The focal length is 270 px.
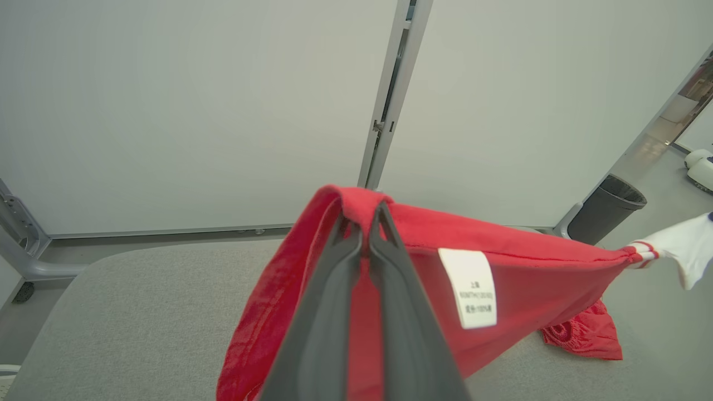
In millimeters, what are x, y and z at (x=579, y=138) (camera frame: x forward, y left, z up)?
(970, -823, 193)

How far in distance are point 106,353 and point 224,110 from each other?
0.54 m

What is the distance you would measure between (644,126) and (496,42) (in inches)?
29.76

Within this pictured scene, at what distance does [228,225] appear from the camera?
3.032 ft

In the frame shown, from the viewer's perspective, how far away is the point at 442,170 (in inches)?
38.37

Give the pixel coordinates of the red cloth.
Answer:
[528, 278]

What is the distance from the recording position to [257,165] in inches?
31.59

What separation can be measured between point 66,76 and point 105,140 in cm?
15.9

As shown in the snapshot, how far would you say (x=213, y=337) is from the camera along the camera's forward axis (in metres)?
0.40

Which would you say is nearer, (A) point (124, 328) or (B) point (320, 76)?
(A) point (124, 328)

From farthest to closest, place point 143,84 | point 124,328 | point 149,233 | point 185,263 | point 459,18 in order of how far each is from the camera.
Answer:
point 149,233 → point 459,18 → point 143,84 → point 185,263 → point 124,328

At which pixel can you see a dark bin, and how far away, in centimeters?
[605,209], 116.8 centimeters

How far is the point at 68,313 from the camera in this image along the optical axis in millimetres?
395

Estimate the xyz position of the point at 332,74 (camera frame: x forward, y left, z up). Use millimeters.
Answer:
(686, 57, 295)

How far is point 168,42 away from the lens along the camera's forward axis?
561mm

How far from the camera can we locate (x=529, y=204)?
1.17 meters

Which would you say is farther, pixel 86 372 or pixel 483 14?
pixel 483 14

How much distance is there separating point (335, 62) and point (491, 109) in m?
0.51

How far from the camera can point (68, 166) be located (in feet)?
2.20
